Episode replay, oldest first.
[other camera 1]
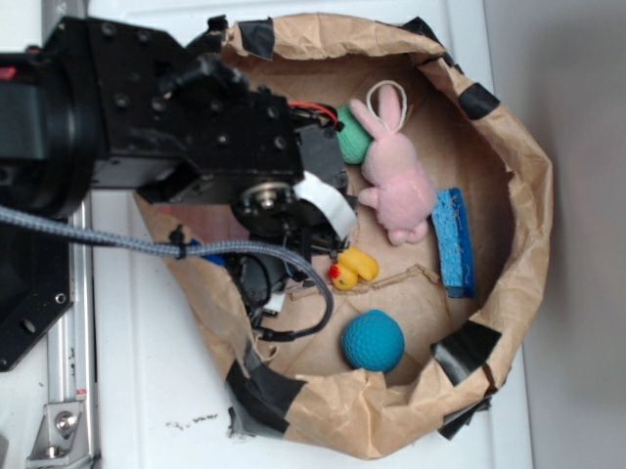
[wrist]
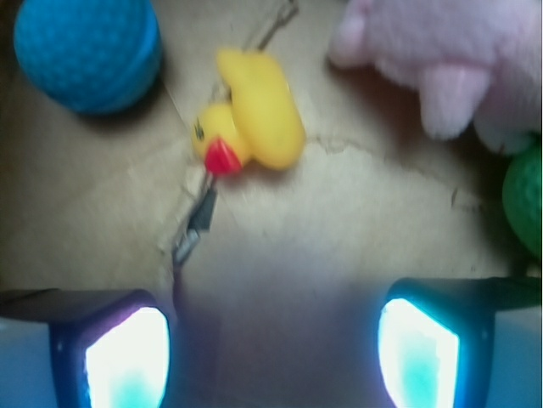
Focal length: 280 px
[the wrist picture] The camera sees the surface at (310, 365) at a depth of 86 mm.
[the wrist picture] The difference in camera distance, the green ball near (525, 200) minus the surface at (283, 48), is -24 mm.
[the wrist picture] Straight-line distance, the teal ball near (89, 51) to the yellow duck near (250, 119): 44 mm.
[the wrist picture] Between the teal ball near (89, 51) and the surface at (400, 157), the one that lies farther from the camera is the surface at (400, 157).
